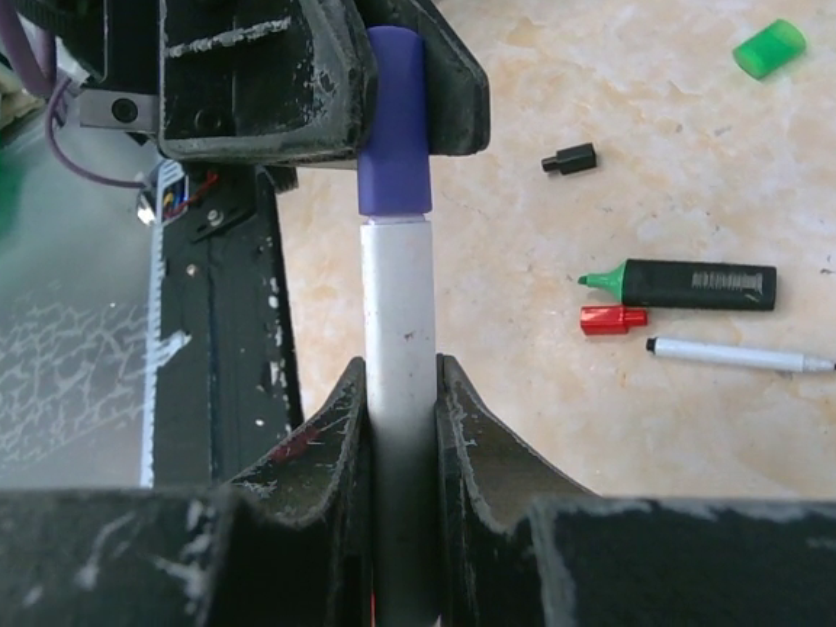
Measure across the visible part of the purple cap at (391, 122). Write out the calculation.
Physical size ≈ 2.9 cm
Edge pixels: (387, 26), (395, 213)
Apparent size = sqrt((395 - 387)^2 + (213 - 26)^2) = 187 px
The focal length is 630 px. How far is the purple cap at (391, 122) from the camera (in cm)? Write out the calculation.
Distance = focal length * physical size / apparent size = 630 * 2.9 / 187 = 9.8 cm
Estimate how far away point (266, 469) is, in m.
0.083
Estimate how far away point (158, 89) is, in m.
0.150
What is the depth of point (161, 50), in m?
0.144
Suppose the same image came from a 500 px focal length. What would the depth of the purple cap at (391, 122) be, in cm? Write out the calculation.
Distance = focal length * physical size / apparent size = 500 * 2.9 / 187 = 7.8 cm
